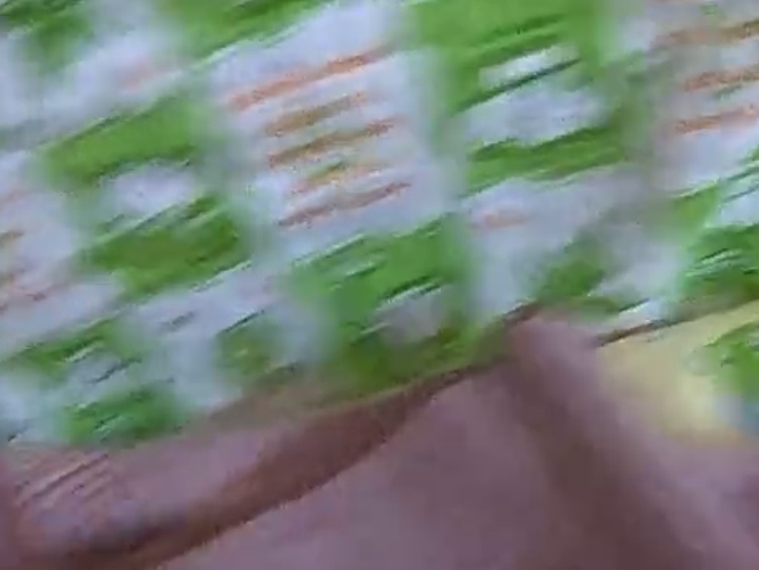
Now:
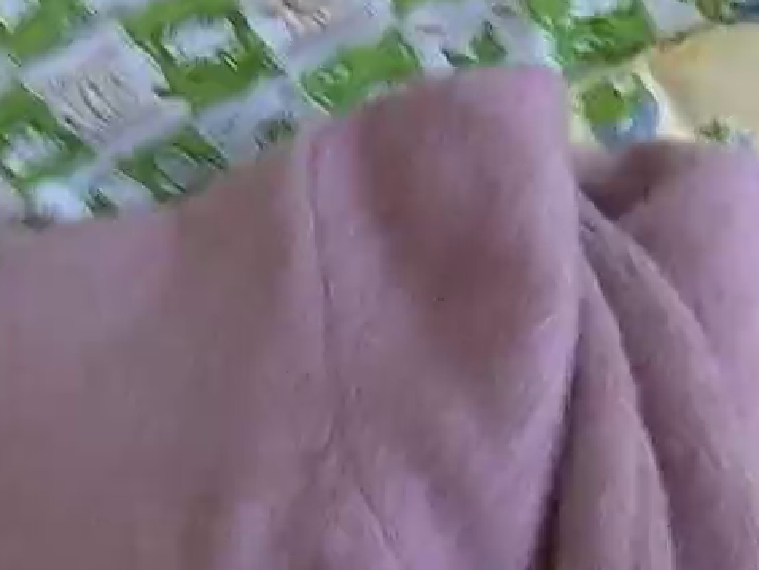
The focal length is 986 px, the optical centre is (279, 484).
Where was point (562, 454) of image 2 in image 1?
out of view
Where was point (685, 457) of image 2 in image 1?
out of view
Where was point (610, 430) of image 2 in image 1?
out of view
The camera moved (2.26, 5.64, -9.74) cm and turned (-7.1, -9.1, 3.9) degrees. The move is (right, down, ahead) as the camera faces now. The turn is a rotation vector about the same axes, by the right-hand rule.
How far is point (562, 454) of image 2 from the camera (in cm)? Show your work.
Match in image 1: out of view, so can't triangulate
Depth by eye ≈ 16.5 cm
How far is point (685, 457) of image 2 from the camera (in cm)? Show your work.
Match in image 1: out of view, so can't triangulate
Depth by eye ≈ 16.1 cm
